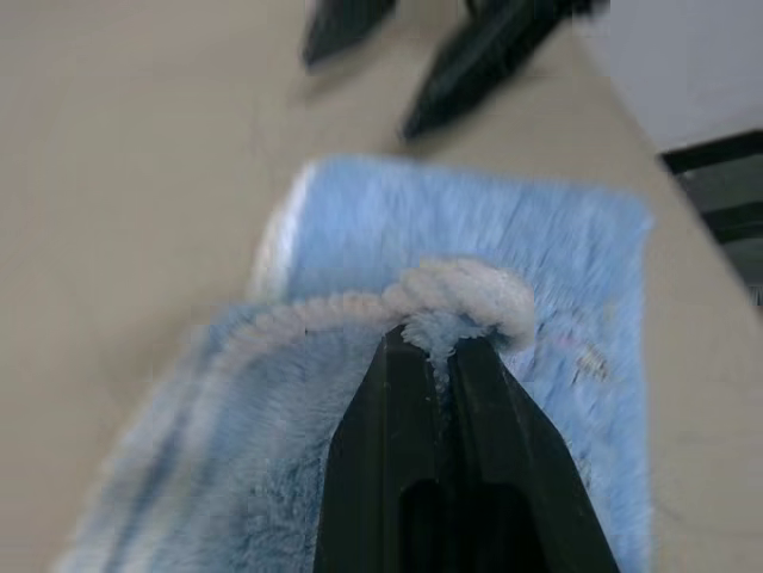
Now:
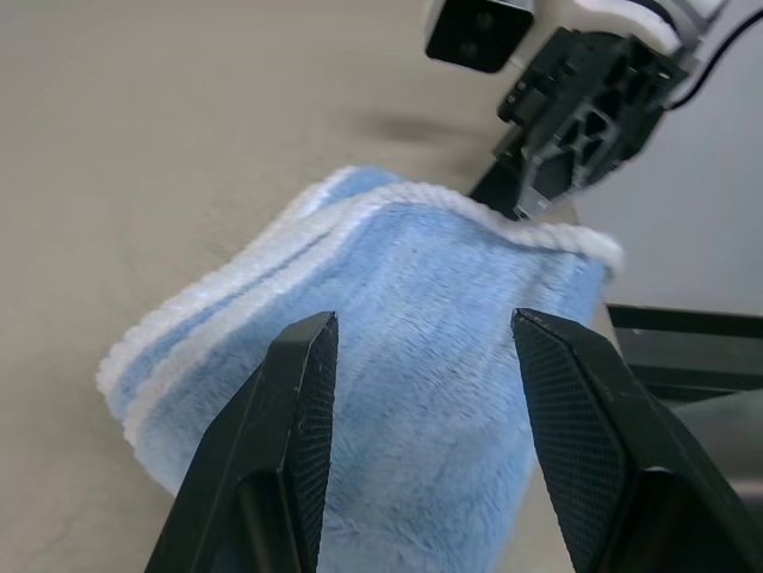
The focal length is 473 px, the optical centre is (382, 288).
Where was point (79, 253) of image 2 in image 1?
[87, 364]
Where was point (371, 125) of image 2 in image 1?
[369, 62]
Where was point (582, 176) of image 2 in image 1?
moved
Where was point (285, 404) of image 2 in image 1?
on the gripper
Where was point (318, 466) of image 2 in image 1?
on the gripper
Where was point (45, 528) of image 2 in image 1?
out of view
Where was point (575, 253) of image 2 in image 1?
moved
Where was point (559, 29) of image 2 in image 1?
out of view
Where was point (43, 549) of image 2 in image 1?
out of view
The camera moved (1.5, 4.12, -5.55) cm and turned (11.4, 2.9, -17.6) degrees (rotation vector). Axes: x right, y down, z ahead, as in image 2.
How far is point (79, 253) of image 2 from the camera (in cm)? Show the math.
Same point in image 1: (87, 364)
Lens distortion: small
Without the rotation = (87, 364) rotated by (-11.4, -2.9, 17.6) degrees = (17, 362)
Shift in y = 362 - 253 = 109 px
Pixels from centre = 362 - 288 = 74 px
Depth = (focal length * move down - pixels from centre * move ahead) / shift = (473 * 4.12 - 74 * (-5.55)) / 109 = (1948.76 - (-410.7)) / 109 = 2359.46 / 109 = 21.6 cm
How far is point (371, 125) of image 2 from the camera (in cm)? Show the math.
Same point in image 1: (369, 62)
Lens distortion: small
Without the rotation = (369, 62) rotated by (-11.4, -2.9, 17.6) degrees = (397, 170)
Shift in y = 170 - 125 = 45 px
Pixels from centre = 170 - 288 = -118 px
Depth = (focal length * move down - pixels from centre * move ahead) / shift = (473 * 4.12 - (-118) * (-5.55)) / 45 = (1948.76 - 654.9) / 45 = 1293.86 / 45 = 28.8 cm
